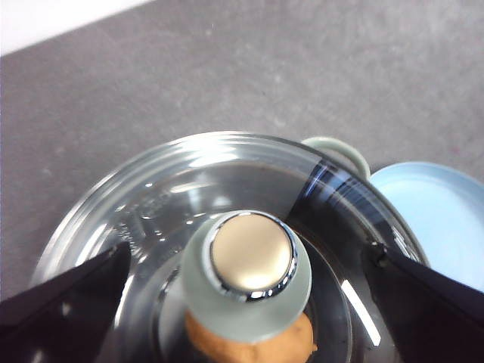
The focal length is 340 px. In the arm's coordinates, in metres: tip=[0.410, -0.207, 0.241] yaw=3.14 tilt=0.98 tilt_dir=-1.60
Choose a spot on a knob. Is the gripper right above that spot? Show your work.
Knob: at (249, 273)
Going straight down, the gripper lands at: (244, 281)
Gap right in the picture ~ 0.002 m
Gap up in the picture ~ 0.004 m
Picture right, in the arm's axes = (cos(yaw), sin(yaw)) = (cos(3.14), sin(3.14)) = (-1.000, 0.002)
Picture up, in the arm's axes = (-sin(yaw), cos(yaw)) = (-0.002, -1.000)
Move = gap right * picture right + gap up * picture up = 0.002 * (-1.000, 0.002) + 0.004 * (-0.002, -1.000) = (-0.002, -0.004) m
New position = tip + move = (0.410, -0.207) + (-0.002, -0.004) = (0.408, -0.211) m
Distance to move = sqrt((-0.002)**2 + (-0.004)**2) = 0.004 m
Lined up (within 0.02 m)? 0.004 < 0.02, so yes
